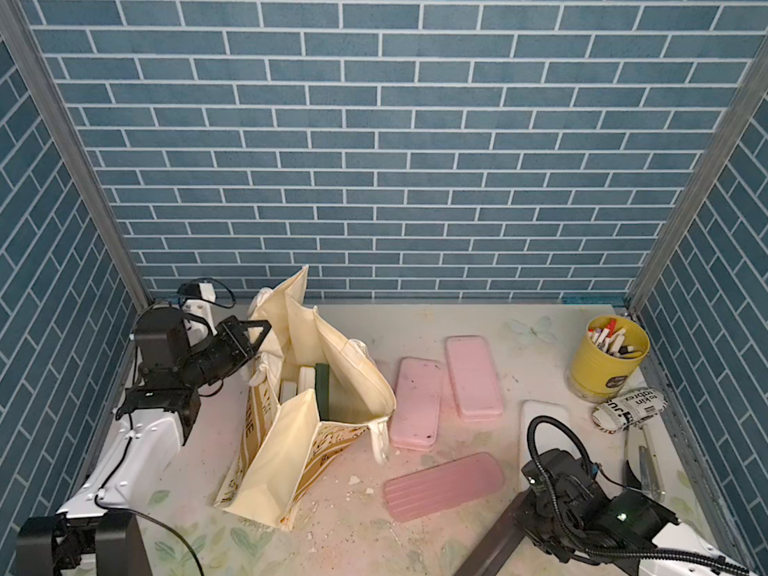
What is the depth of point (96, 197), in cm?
101.9
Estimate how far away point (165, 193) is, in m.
1.04
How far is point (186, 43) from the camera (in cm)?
83.0
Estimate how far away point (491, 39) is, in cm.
82.4
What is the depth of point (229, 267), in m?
1.19
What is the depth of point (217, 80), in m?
0.88
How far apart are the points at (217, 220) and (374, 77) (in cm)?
44.6
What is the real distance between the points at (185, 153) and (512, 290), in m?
0.79
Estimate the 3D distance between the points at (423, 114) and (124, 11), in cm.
50.2
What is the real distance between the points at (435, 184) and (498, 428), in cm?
50.2
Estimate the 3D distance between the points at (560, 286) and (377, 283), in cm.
44.5
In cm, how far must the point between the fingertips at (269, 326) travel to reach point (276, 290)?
5.9
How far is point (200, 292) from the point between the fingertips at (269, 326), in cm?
12.2
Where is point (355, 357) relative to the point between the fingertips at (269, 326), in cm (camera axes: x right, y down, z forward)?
14.1, 5.1, -2.7
